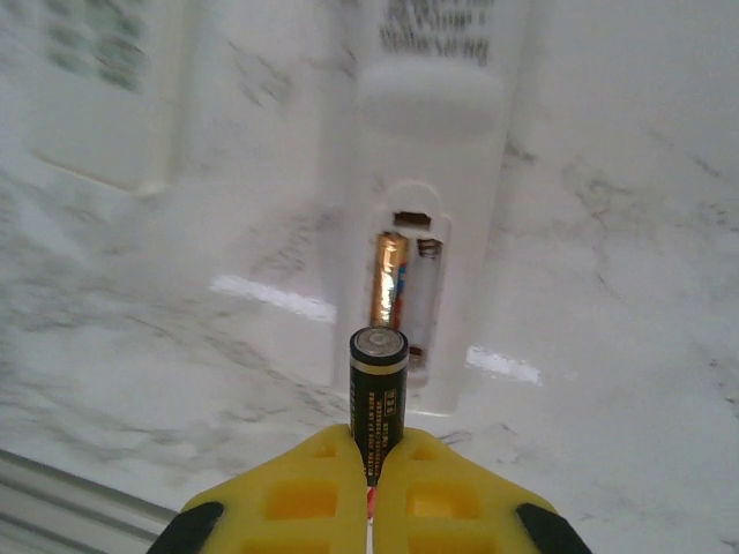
- The remote control near (x=427, y=127) — depth?
A) 5 inches
B) 3 inches
- A
- The held battery near (x=379, y=392) — depth? No need to be exact.
- 3 inches
- Pixel (x=726, y=287) — depth?
A) 3 inches
B) 6 inches
- B
- Pixel (x=45, y=320) — depth?
A) 9 inches
B) 5 inches
- A
- Pixel (x=607, y=202) — depth?
A) 3 inches
B) 6 inches
C) 13 inches
D) 1 inch
- B
- Pixel (x=198, y=347) — depth?
A) 16 inches
B) 8 inches
- B
